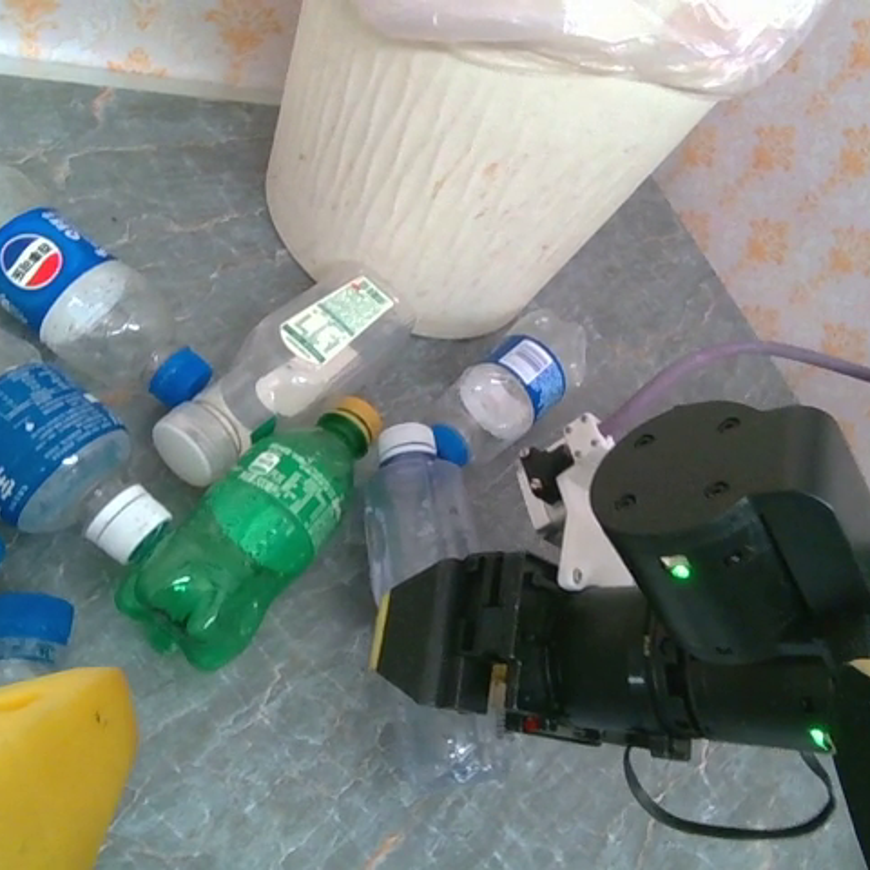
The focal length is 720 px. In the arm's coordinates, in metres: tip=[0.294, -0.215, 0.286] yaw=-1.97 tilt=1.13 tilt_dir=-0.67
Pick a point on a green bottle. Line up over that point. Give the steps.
Green bottle: pixel (209, 580)
Spot straight below the gripper: (163, 856)
Error right in the picture ≈ -0.012 m (as if seen from straight overhead; perspective puts the point's pixel right of the landing spot)
Error up in the picture ≈ 0.098 m
Picture right, in the arm's axes = (cos(yaw), sin(yaw)) = (cos(-1.97), sin(-1.97)) = (-0.389, -0.921)
Picture up, in the arm's axes = (-sin(yaw), cos(yaw)) = (0.921, -0.389)
Move = error right × picture right + error up × picture up = -0.012 × (-0.389, -0.921) + 0.098 × (0.921, -0.389) = (0.095, -0.027) m
New position = tip + move = (0.294, -0.215) + (0.095, -0.027) = (0.389, -0.242) m
Length of the move = √(0.095² + (-0.027)²) = 0.099 m
Lined up before the move (within 0.02 m)? 0.099 ≥ 0.02, so no
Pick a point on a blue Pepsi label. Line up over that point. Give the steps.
Blue Pepsi label: pixel (522, 354)
Spot straight below the gripper: (163, 856)
Error right in the picture ≈ 0.146 m
Error up in the picture ≈ 0.281 m
Picture right, in the arm's axes = (cos(yaw), sin(yaw)) = (cos(-1.97), sin(-1.97)) = (-0.389, -0.921)
Picture up, in the arm's axes = (-sin(yaw), cos(yaw)) = (0.921, -0.389)
Move = error right × picture right + error up × picture up = 0.146 × (-0.389, -0.921) + 0.281 × (0.921, -0.389) = (0.202, -0.244) m
New position = tip + move = (0.294, -0.215) + (0.202, -0.244) = (0.496, -0.459) m
Length of the move = √(0.202² + (-0.244)²) = 0.317 m
Lined up before the move (within 0.02 m)? 0.317 ≥ 0.02, so no
